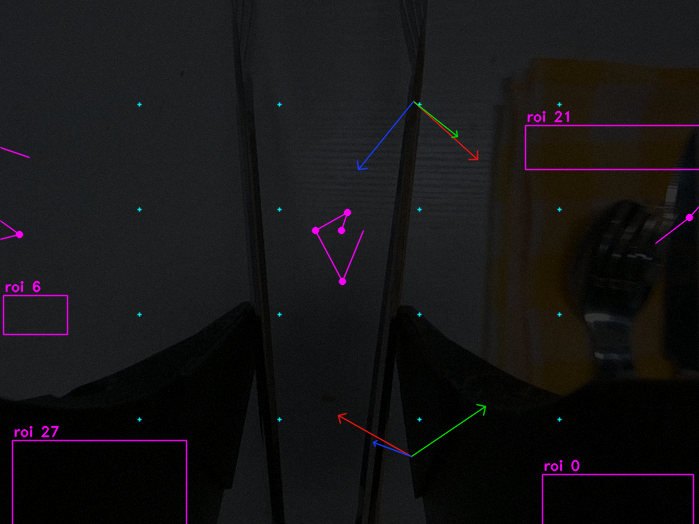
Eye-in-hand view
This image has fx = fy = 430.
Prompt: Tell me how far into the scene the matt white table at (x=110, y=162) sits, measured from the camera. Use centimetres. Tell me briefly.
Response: 21.6 cm or so.

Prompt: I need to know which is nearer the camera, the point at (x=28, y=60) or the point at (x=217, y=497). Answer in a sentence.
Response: That's the point at (x=217, y=497).

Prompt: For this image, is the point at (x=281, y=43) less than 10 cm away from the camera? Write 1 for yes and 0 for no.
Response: 0

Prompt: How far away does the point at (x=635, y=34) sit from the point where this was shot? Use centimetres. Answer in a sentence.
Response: It's 20.2 cm away.

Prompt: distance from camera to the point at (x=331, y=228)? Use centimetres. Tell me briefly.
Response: 21.3 cm from the camera.

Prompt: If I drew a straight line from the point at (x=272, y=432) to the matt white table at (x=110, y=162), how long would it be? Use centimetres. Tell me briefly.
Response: Around 16.1 cm.

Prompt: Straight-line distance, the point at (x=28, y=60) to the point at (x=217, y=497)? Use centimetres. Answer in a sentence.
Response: The distance is about 23.3 cm.

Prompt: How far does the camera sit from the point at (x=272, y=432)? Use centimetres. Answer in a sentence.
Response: I'd say 22.1 cm.

